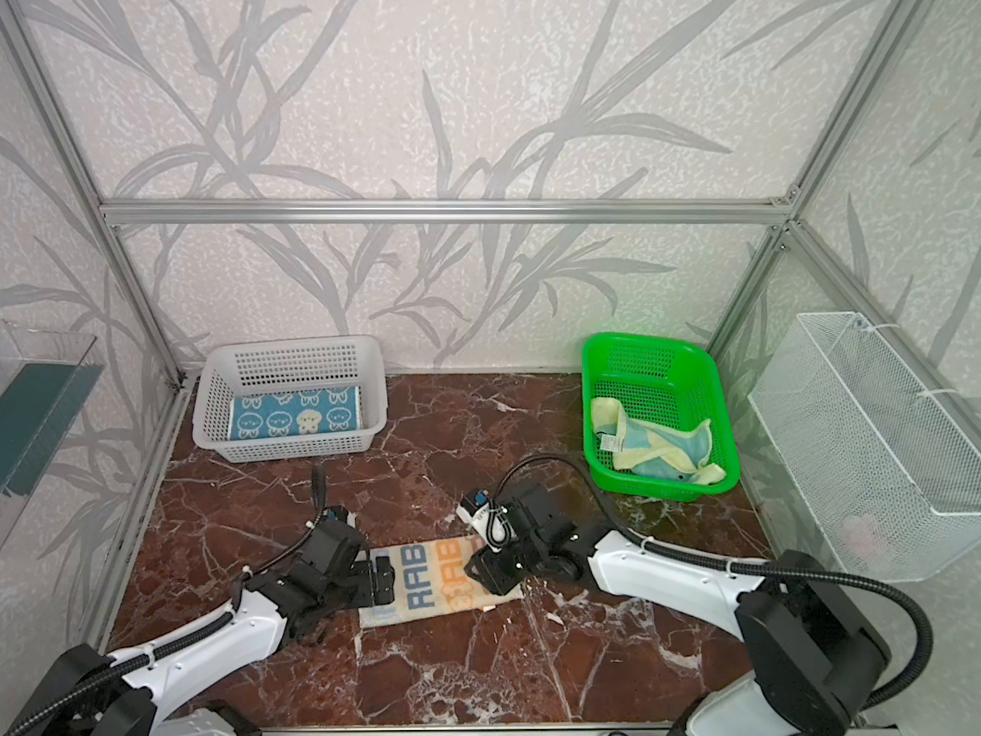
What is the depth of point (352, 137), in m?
0.896
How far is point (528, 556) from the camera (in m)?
0.744
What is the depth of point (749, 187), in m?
0.962
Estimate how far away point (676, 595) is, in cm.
54.8
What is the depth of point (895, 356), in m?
0.748
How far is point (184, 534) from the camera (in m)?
0.987
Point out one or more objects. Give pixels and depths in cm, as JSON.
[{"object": "blue bunny pattern towel", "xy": [310, 411], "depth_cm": 114.6}, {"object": "white plastic perforated basket", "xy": [325, 396], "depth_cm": 117.1}, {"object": "white wire mesh basket", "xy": [908, 501], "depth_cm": 62.5}]
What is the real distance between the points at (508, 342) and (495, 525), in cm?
55.0
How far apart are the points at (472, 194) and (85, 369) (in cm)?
67.6
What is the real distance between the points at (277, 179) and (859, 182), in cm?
92.2
